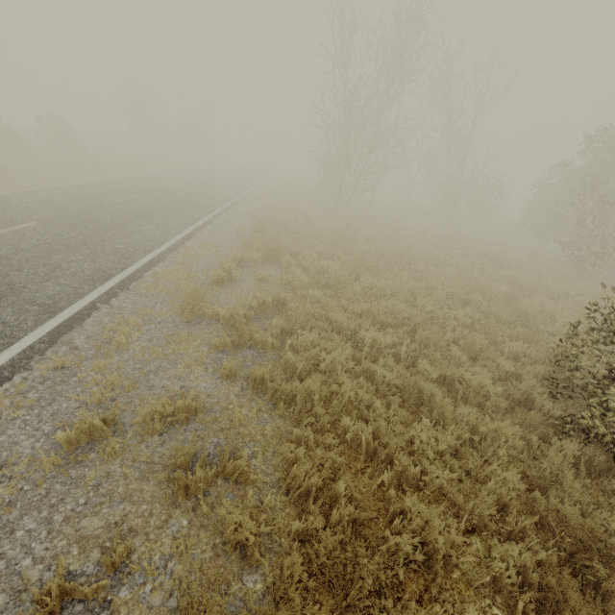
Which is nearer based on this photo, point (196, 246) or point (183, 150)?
point (196, 246)

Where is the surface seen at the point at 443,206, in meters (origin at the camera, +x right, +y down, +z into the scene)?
(10.80, -8.05, 24.42)

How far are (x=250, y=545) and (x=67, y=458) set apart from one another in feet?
6.83

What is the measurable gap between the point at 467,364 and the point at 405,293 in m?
2.69

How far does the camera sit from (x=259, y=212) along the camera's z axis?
15.0 metres

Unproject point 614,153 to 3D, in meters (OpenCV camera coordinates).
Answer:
(15.73, -7.90, 15.75)

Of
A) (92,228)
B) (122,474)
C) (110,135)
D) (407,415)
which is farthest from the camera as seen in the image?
(110,135)

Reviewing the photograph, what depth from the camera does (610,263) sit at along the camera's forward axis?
13109 millimetres

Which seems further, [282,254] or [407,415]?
[282,254]

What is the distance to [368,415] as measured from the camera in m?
4.57

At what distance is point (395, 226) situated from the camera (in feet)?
57.0

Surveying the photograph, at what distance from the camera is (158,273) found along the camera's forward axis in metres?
7.62

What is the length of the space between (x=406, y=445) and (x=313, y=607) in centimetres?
194

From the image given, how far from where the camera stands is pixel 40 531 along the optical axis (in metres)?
2.65

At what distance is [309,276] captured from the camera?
8.91 m

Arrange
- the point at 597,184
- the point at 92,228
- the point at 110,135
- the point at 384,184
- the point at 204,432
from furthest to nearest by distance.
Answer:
the point at 384,184, the point at 110,135, the point at 597,184, the point at 92,228, the point at 204,432

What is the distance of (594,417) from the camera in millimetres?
4145

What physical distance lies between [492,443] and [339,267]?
574 cm

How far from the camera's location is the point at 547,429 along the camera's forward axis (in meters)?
4.73

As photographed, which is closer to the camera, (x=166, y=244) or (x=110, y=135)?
(x=166, y=244)

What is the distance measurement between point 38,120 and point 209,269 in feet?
81.7

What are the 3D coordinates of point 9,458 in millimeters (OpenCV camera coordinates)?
(-2955, 1499, 3045)

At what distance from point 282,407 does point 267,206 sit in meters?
14.9
